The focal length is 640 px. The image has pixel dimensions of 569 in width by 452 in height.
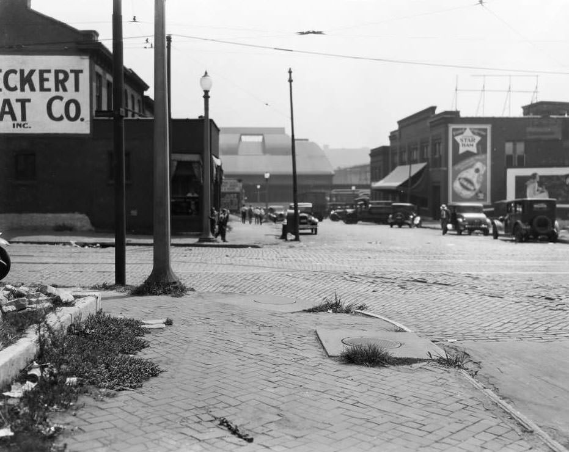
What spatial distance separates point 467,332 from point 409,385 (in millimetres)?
3094

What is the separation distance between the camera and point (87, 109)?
28672 millimetres

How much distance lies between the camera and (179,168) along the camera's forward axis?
29.7 meters

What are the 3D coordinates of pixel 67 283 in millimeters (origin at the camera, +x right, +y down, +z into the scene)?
(-4252, 1132, 12477)

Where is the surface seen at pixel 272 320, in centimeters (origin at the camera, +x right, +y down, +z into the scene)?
(-16, 132, 881)

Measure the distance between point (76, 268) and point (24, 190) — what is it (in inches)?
597

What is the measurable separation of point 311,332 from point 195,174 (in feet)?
73.0

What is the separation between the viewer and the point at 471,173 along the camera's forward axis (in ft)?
195

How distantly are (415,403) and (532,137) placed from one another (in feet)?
196

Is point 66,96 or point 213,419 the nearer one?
point 213,419

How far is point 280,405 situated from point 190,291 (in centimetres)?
660

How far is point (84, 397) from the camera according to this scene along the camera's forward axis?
508cm

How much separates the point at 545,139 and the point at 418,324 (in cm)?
5629

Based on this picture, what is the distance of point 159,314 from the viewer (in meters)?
8.98

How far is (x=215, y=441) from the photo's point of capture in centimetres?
434

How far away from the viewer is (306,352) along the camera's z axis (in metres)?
6.99

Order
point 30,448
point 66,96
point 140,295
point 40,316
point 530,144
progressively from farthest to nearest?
point 530,144 → point 66,96 → point 140,295 → point 40,316 → point 30,448

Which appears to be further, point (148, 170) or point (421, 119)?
point (421, 119)

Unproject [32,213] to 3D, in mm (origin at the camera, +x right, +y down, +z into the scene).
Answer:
(-11346, -565, 28688)

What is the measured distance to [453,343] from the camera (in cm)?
795

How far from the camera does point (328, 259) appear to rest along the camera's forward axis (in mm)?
19594

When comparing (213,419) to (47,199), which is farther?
(47,199)

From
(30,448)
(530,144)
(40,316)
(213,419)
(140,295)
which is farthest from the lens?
(530,144)
